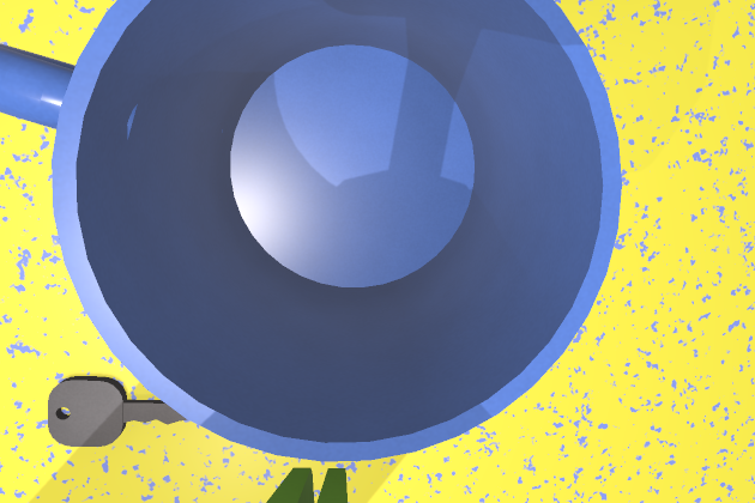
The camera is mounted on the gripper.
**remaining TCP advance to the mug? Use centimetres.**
8.5

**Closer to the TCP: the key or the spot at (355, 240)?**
spot at (355, 240)

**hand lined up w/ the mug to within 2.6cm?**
No

